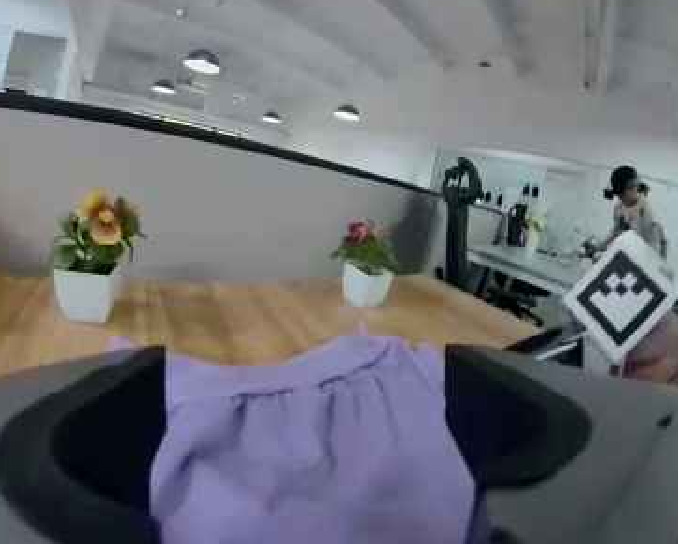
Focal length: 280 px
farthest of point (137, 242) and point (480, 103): Point (480, 103).
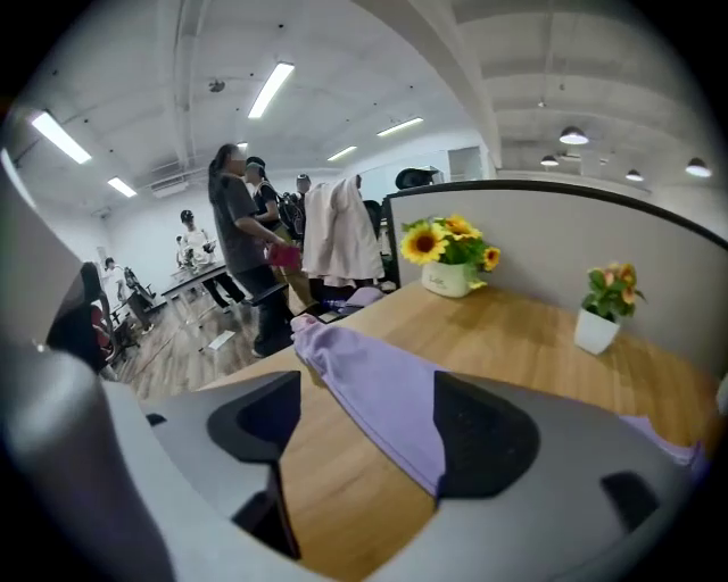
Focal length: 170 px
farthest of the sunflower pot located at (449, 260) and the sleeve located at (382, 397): The sunflower pot.
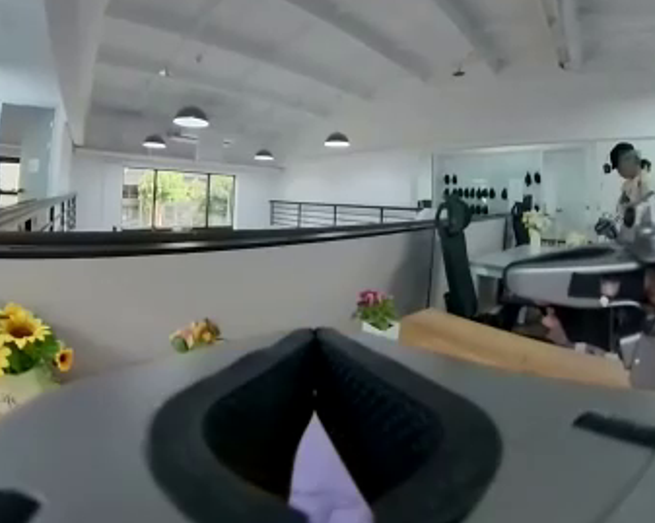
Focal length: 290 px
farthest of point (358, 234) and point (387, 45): Point (387, 45).
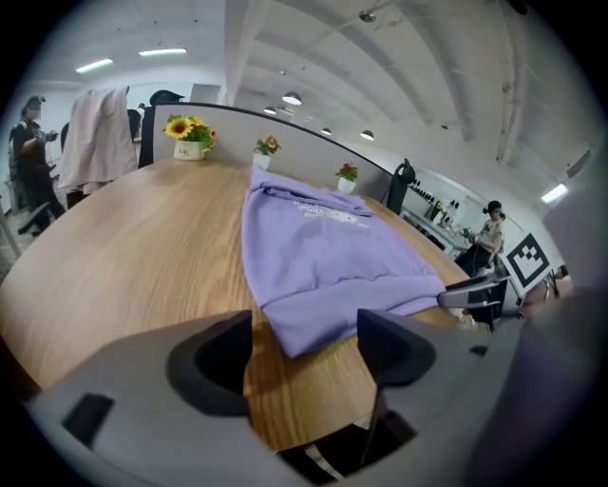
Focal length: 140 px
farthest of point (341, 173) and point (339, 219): Point (341, 173).
